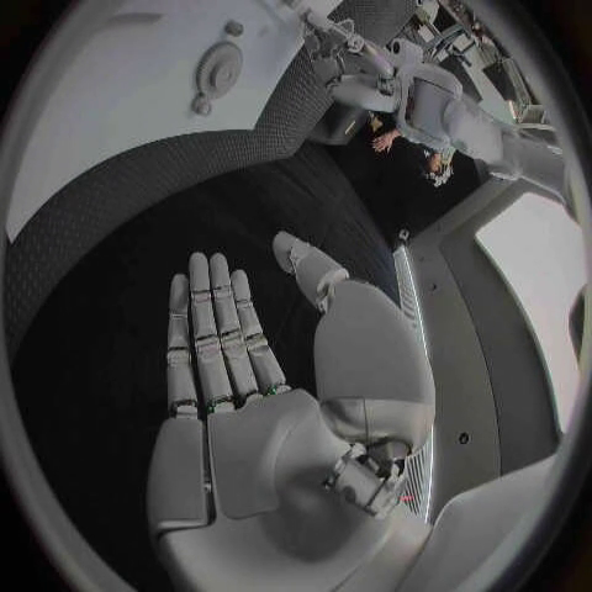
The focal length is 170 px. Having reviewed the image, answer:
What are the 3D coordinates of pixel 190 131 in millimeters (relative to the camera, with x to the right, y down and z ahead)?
(-137, -179, 158)

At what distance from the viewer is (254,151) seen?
0.364m

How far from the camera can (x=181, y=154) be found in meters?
0.181

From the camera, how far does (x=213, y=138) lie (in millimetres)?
214

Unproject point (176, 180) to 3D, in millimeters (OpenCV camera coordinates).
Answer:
(-189, -152, 210)

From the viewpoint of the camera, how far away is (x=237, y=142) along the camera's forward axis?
0.278 meters

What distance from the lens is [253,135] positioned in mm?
301

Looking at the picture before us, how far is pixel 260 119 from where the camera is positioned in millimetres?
272

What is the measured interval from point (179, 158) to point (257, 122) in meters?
0.183

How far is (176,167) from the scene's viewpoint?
189 mm

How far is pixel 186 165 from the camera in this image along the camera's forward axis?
20.8 cm

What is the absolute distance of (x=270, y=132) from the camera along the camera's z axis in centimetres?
35.0

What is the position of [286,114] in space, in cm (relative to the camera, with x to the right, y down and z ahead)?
(-1.2, -37.1, 32.7)
